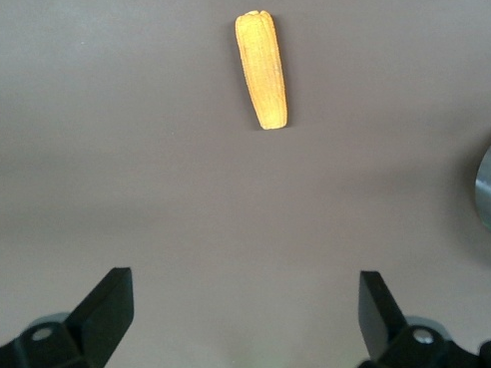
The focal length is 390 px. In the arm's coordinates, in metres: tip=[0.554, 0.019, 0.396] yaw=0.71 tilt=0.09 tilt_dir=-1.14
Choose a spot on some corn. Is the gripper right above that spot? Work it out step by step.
Corn: pixel (253, 27)
Spot straight below the gripper: (271, 128)
Error right in the picture: about -0.019 m
Error up in the picture: about 0.131 m
Picture right, in the arm's axes = (cos(yaw), sin(yaw)) = (cos(0.71), sin(0.71)) = (0.758, 0.652)
Picture up, in the arm's axes = (-sin(yaw), cos(yaw)) = (-0.652, 0.758)
Move = error right * picture right + error up * picture up = -0.019 * (0.758, 0.652) + 0.131 * (-0.652, 0.758) = (-0.100, 0.087) m
Goal = tip + move = (0.554, 0.019) + (-0.100, 0.087) = (0.454, 0.106) m
Distance to move = sqrt((-0.100)^2 + 0.087^2) = 0.133 m
Lined up (within 0.02 m)? 0.133 >= 0.02, so no
